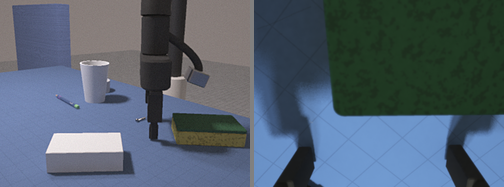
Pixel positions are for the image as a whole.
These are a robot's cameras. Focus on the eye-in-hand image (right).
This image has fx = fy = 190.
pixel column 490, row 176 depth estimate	4.4 in
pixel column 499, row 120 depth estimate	3.9 in
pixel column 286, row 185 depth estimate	3.1 in
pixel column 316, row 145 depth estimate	4.1 in
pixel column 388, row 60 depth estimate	2.3 in
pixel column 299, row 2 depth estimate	3.2 in
